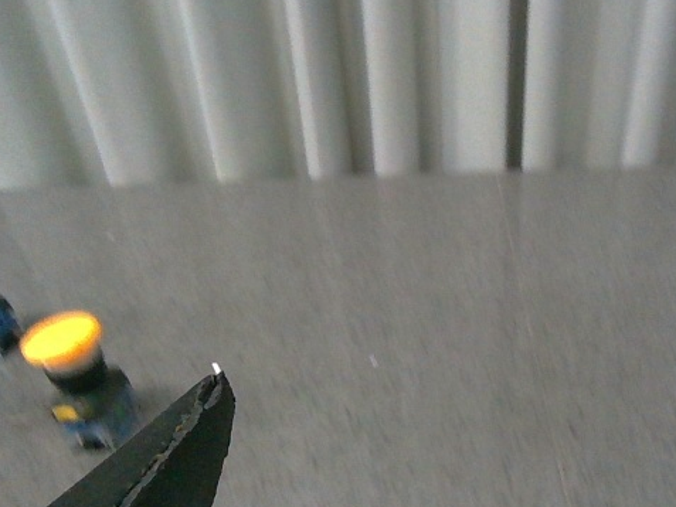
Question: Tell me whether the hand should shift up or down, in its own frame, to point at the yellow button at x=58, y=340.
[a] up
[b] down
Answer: b

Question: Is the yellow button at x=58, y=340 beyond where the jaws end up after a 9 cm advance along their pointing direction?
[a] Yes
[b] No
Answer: a

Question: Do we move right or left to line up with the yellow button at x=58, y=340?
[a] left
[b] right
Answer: a

